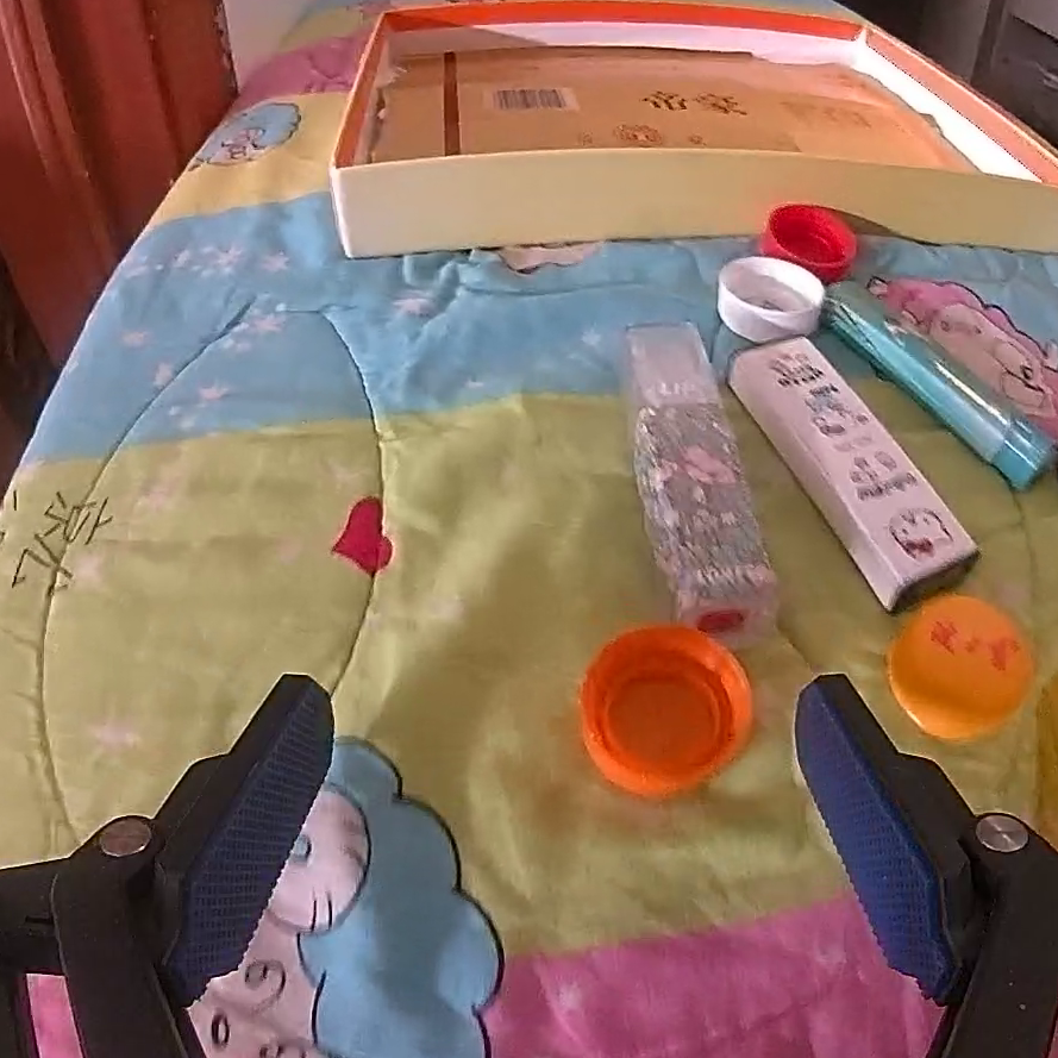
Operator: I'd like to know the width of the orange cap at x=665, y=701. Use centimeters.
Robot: 3.1 cm
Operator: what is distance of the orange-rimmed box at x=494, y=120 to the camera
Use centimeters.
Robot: 28.6 cm
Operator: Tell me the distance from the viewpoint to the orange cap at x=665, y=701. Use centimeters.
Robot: 13.2 cm
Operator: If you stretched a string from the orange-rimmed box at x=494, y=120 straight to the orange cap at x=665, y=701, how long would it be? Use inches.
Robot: 10.1 in
